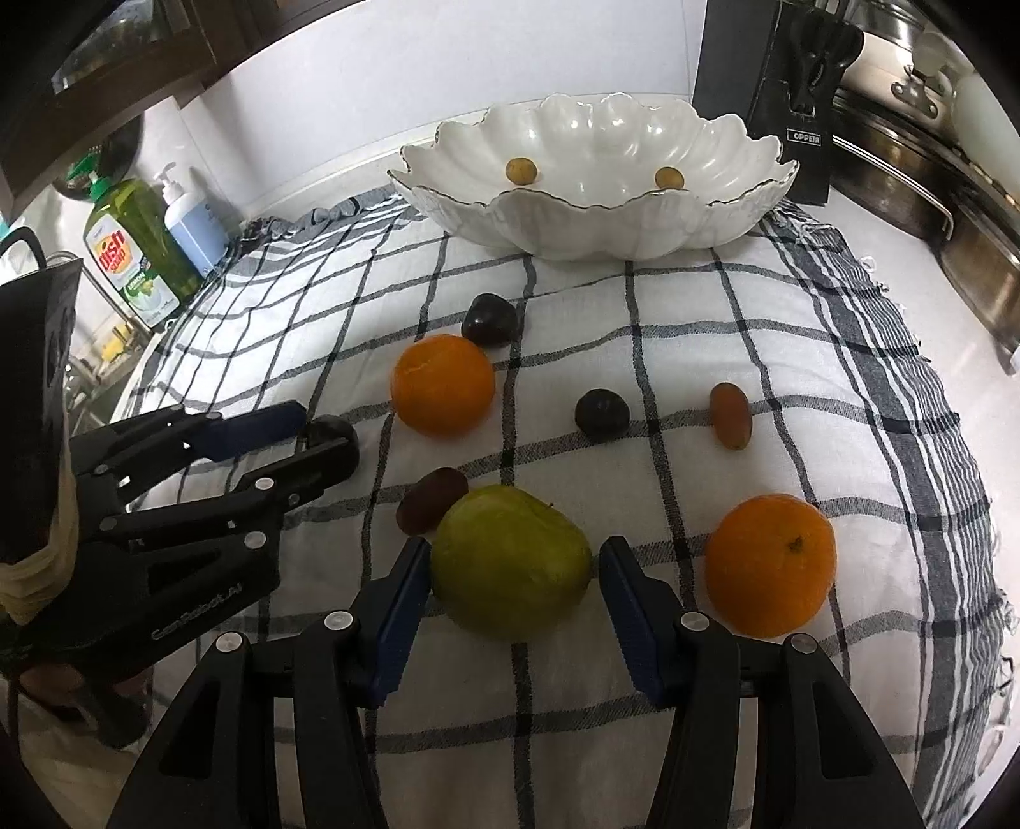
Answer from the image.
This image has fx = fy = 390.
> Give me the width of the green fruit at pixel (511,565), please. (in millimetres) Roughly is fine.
46
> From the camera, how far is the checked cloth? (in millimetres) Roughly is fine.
104
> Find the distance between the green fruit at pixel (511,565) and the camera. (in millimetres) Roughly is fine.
99
